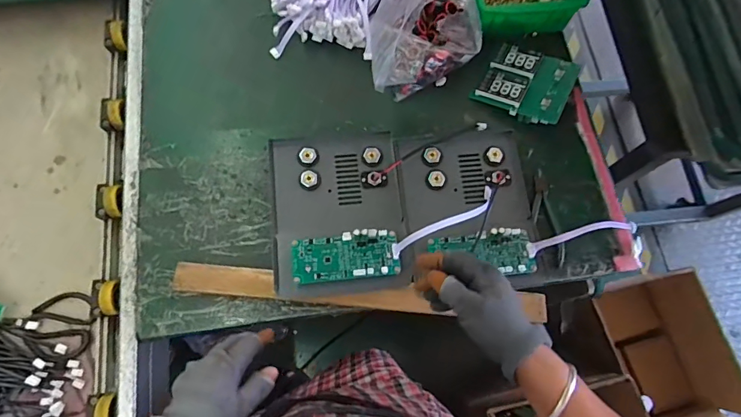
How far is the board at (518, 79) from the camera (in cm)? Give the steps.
Endpoints: (489, 65), (567, 100)
Actual size ≈ 13.4 cm
Size in the image = √((567 - 489)² + (100 - 65)²) = 85 px
Focal length ≈ 430 px
Distance from the camera = focal length · actual size / size in the image = 430 · 13.4 / 85 = 67.8 cm
